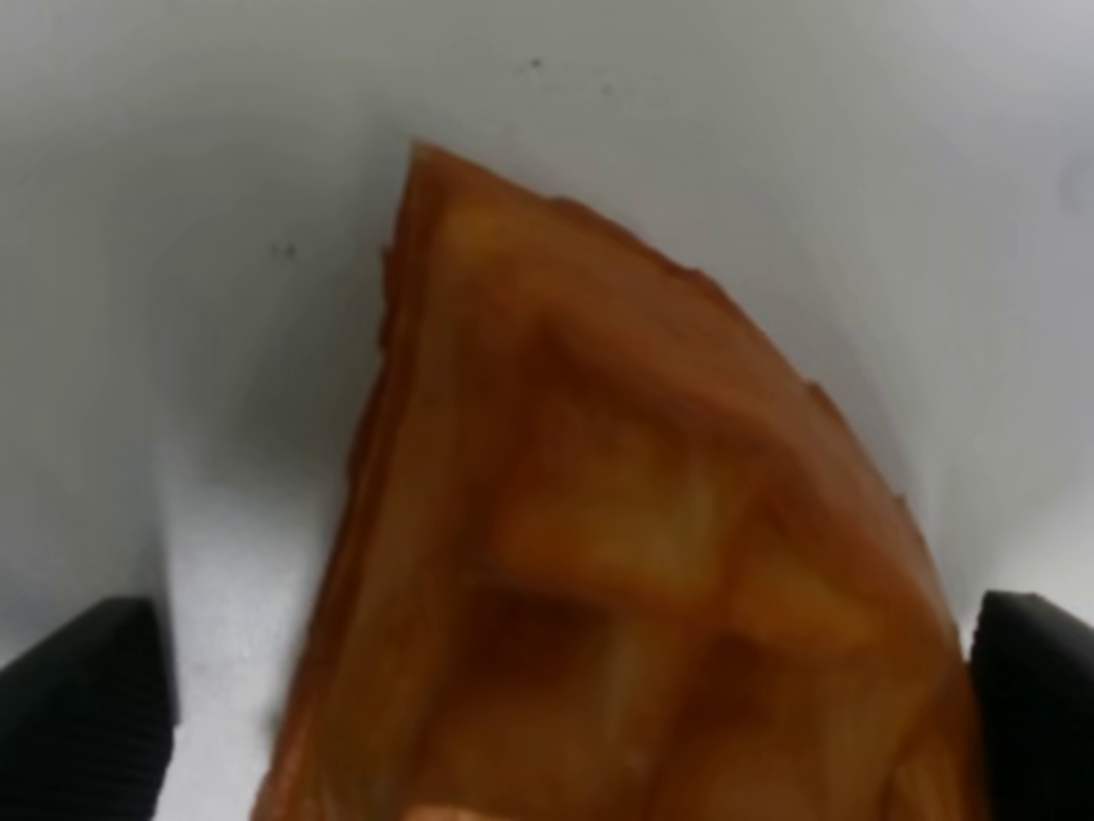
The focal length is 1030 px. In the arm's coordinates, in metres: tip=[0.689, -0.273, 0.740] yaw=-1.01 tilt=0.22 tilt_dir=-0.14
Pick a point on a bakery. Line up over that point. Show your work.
Bakery: pixel (633, 567)
Going straight down, the gripper lands at: (583, 681)
Offset right in the picture ≈ 0.001 m
Offset up in the picture ≈ 0.022 m
Picture right, in the arm's axes = (cos(yaw), sin(yaw)) = (cos(-1.01), sin(-1.01)) = (0.532, -0.847)
Picture up, in the arm's axes = (-sin(yaw), cos(yaw)) = (0.847, 0.532)
Move = offset right × picture right + offset up × picture up = 0.001 × (0.532, -0.847) + 0.022 × (0.847, 0.532) = (0.019, 0.011) m
New position = tip + move = (0.689, -0.273) + (0.019, 0.011) = (0.708, -0.262) m
Length of the move = √(0.019² + 0.011²) = 0.022 m
Lined up before moving (within 0.02 m)? 0.022 ≥ 0.02, so no
